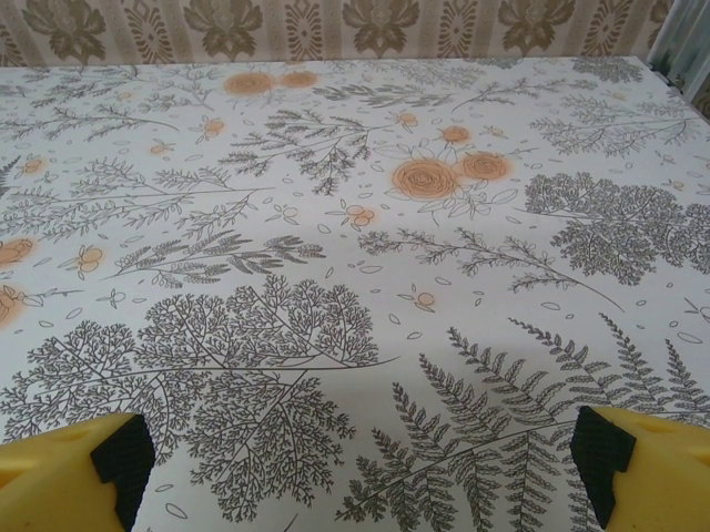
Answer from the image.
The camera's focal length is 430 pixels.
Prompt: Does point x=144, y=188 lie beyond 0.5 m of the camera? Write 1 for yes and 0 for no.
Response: 0

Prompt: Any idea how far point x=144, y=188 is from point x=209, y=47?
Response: 0.209 m

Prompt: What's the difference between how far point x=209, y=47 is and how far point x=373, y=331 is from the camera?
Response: 0.205 m

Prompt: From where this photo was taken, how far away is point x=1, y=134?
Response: 0.305 m

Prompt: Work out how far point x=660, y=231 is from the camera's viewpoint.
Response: 0.240 m

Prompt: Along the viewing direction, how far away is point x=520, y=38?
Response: 0.409 m

